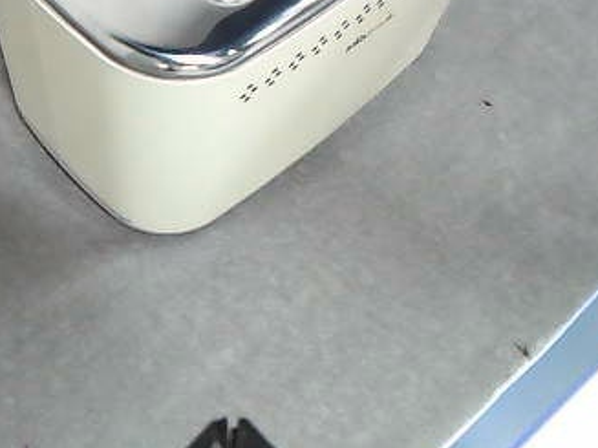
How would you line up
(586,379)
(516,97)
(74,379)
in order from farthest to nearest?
(516,97), (586,379), (74,379)

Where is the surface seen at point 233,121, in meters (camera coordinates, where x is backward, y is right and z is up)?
(-0.363, -0.029, 0.044)

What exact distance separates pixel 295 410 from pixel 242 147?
15.0 cm

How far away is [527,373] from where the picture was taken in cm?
49.4

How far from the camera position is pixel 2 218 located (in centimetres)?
46.1

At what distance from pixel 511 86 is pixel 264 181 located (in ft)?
0.614

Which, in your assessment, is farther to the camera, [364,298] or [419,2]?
[364,298]

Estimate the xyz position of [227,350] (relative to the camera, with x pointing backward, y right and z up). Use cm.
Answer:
(-45.5, -3.9, -7.0)

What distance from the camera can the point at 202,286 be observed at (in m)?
0.467

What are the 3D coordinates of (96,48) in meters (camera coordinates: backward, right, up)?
(-0.314, -0.077, 0.066)

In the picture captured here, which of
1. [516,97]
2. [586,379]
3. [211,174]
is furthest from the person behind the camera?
[516,97]

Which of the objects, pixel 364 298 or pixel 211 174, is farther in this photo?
pixel 364 298

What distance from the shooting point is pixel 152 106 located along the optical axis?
33.3cm

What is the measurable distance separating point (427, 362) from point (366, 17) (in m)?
0.197

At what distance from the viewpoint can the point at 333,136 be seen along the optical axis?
521mm

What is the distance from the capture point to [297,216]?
495 millimetres

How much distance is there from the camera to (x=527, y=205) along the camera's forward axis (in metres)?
0.526

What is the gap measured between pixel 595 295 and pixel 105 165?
0.300 m

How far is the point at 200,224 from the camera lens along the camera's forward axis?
459mm

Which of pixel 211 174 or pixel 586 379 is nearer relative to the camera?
pixel 211 174

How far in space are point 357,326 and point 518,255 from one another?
111 millimetres

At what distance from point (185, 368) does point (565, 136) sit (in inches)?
11.30

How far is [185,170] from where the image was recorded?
38.9 cm
